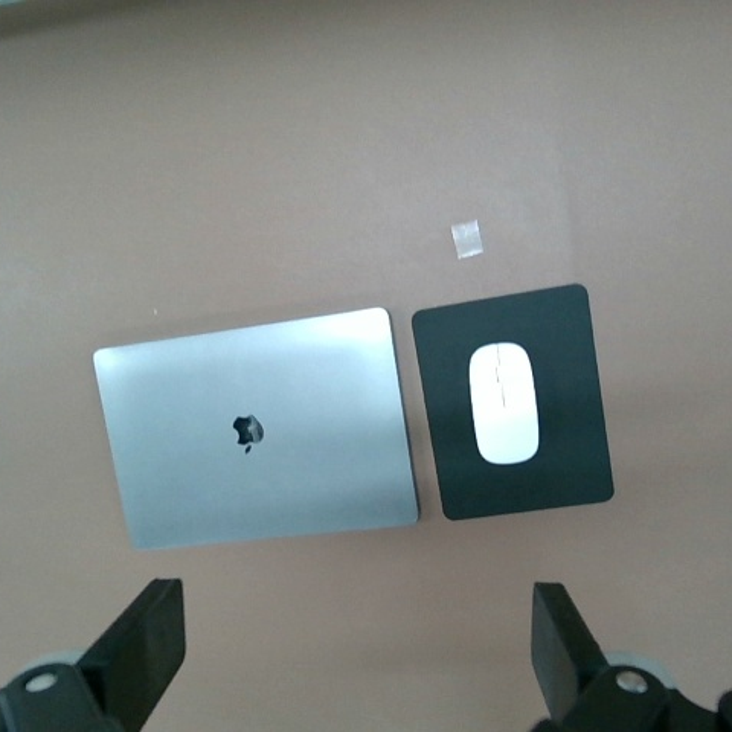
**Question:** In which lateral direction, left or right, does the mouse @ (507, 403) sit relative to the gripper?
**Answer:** Going by the photo, right.

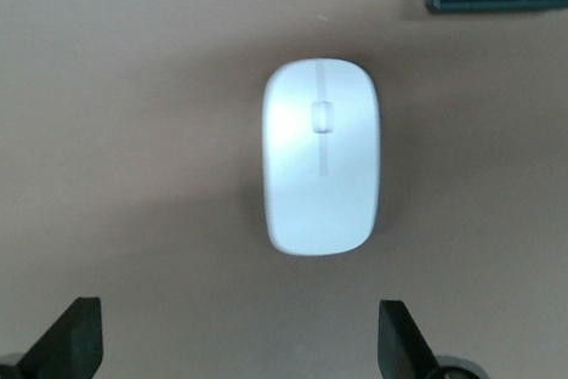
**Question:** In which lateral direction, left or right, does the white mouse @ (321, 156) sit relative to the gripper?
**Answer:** Going by the photo, right.

